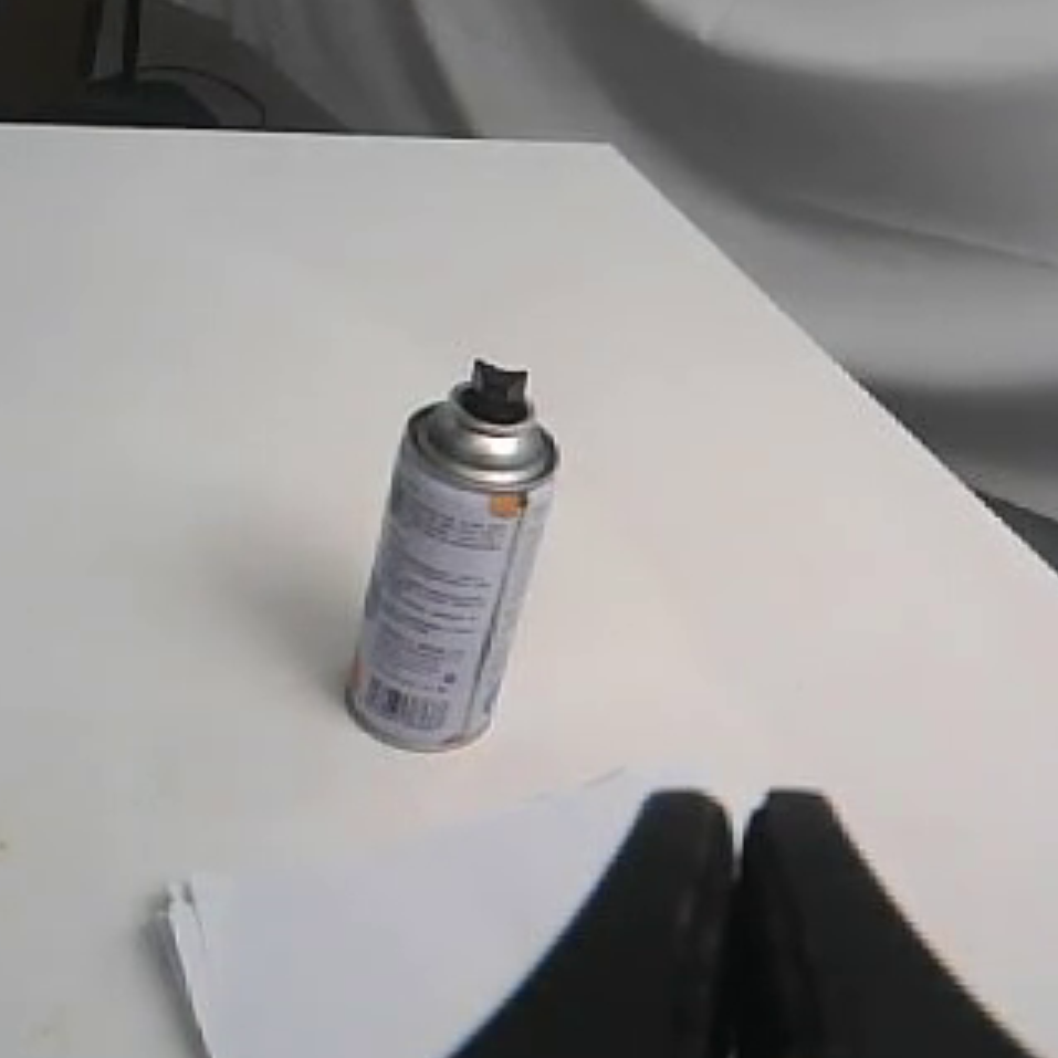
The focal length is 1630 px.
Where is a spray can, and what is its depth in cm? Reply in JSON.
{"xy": [469, 502], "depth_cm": 57.1}
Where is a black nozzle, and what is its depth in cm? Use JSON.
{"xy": [492, 396], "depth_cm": 57.9}
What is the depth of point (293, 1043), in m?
0.52
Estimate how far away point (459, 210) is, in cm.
102.9
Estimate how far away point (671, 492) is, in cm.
83.7
